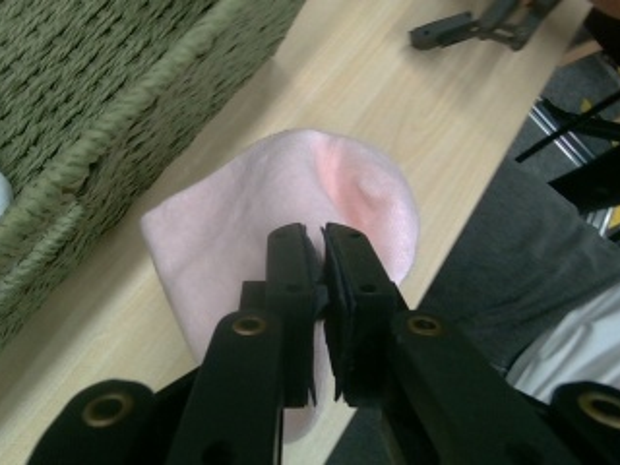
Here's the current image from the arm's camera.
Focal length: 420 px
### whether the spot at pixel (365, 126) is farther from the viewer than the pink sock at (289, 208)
Yes.

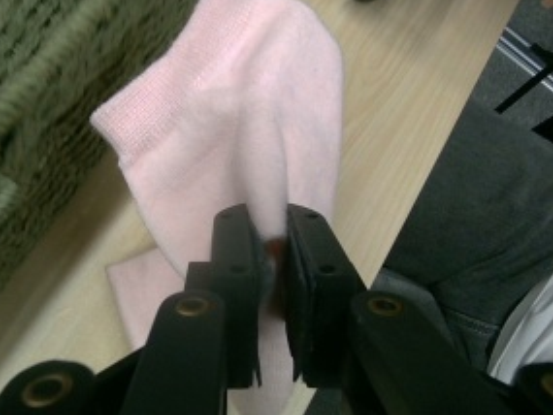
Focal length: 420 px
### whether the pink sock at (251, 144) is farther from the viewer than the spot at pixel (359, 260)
No.

